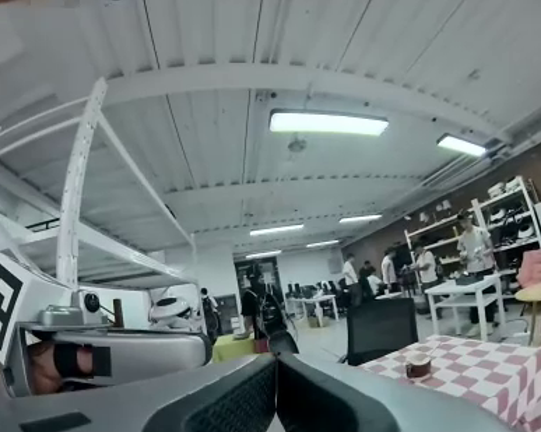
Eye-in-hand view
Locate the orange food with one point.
Orange food not visible
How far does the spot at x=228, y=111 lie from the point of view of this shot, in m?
1.99
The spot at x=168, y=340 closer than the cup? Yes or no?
Yes
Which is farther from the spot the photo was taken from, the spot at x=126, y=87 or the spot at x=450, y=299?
spot at x=450, y=299
